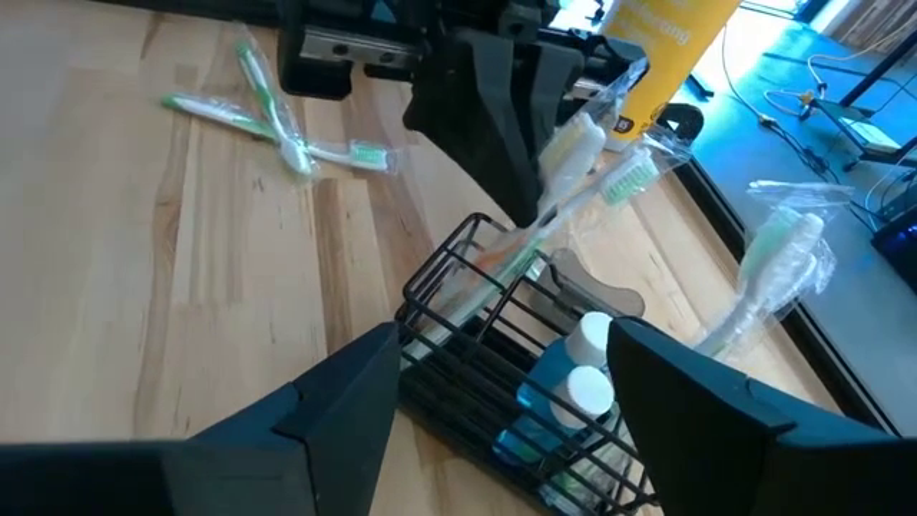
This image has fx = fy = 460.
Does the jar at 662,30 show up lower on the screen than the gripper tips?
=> No
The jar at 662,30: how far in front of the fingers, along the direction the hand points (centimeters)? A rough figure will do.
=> Approximately 37 centimetres
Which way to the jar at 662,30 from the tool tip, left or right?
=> Right
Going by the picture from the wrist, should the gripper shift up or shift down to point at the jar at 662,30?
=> Up
